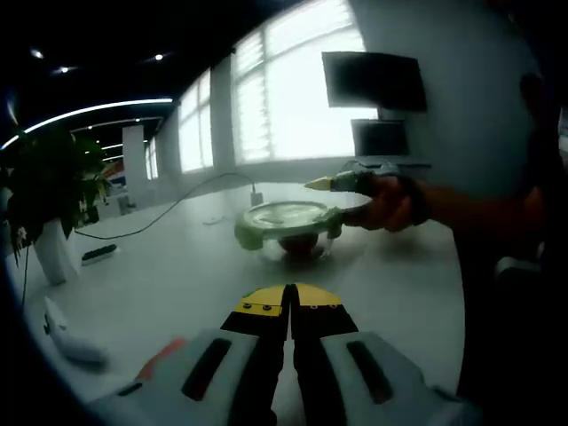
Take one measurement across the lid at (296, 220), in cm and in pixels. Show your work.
Real size: about 15.6 cm
Edges: (235, 230), (339, 214)
Apparent size = sqrt((339 - 235)^2 + (230 - 214)^2) = 105 px
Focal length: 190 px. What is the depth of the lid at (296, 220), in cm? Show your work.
Distance = focal length * real size / apparent size = 190 * 15.6 / 105 = 28.2 cm
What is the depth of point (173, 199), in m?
2.783
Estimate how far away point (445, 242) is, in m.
0.269
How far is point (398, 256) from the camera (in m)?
0.263
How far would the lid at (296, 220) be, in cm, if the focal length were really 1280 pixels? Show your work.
Distance = focal length * real size / apparent size = 1280 * 15.6 / 105 = 190.2 cm
